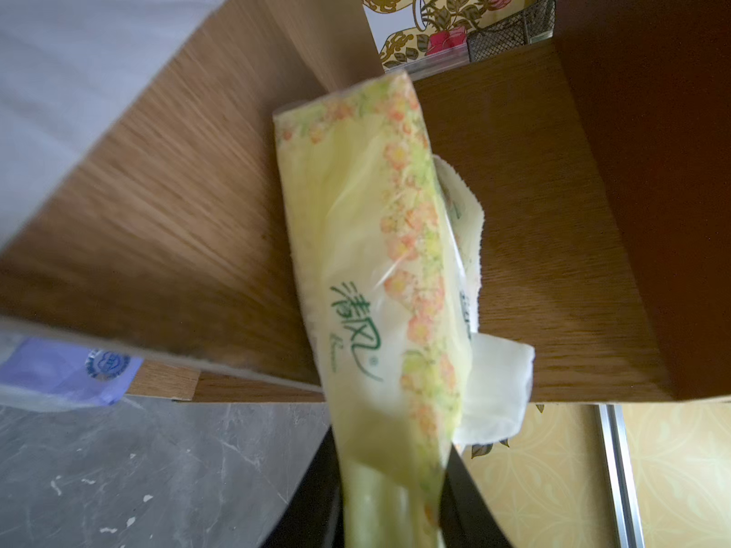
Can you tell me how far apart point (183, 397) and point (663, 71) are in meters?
0.322

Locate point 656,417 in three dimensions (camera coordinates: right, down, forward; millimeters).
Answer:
(436, 201, 441)

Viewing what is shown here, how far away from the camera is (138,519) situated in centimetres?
21.6

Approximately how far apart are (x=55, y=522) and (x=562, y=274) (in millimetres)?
308

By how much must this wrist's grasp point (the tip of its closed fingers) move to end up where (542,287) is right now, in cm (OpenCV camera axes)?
(9.7, -4.1, 7.5)

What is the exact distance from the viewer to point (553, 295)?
168mm

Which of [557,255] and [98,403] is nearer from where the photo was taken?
[98,403]

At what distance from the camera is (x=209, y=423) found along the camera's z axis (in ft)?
0.893

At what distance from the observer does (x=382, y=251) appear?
0.226 ft

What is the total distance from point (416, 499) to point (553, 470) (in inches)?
22.54

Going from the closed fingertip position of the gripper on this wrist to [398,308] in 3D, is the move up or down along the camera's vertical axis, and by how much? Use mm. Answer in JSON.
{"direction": "up", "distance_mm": 41}

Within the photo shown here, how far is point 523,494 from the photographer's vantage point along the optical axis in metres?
0.498

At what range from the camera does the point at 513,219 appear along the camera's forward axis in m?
0.193

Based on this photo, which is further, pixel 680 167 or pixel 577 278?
pixel 577 278

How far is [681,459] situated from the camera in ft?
1.400

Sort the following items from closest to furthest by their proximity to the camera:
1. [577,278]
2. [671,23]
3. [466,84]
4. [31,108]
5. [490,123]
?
[31,108] → [671,23] → [577,278] → [490,123] → [466,84]

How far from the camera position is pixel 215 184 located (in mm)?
80

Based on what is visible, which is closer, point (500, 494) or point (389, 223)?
point (389, 223)

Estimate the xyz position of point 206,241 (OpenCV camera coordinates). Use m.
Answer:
(-0.038, -0.007, 0.075)

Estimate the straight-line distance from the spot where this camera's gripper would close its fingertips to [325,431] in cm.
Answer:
38.2

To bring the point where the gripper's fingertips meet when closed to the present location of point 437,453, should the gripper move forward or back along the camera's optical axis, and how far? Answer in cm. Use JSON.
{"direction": "back", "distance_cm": 3.2}

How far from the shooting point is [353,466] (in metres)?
0.066

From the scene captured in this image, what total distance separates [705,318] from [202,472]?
13.01 inches

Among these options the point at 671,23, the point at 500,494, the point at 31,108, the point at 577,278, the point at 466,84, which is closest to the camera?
the point at 31,108

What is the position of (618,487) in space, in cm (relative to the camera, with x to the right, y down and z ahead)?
(36.7, 28.8, 43.1)

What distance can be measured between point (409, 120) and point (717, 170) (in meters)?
0.109

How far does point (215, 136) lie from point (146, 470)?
24.1 centimetres
